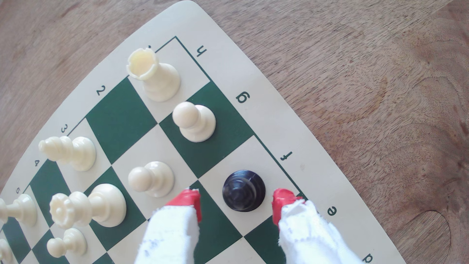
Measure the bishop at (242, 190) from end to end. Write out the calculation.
Real size: about 2.1 cm
Edges: (222, 187), (265, 194)
Size in pixels = sqrt((265 - 222)^2 + (194 - 187)^2) = 44 px
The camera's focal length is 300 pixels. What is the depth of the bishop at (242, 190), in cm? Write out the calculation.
Distance = focal length * real size / size in pixels = 300 * 2.1 / 44 = 14.3 cm
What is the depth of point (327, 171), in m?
0.150
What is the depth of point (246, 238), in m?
0.148
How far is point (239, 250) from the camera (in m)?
0.147
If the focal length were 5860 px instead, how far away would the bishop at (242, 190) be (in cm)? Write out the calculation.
Distance = focal length * real size / size in pixels = 5860 * 2.1 / 44 = 279.7 cm
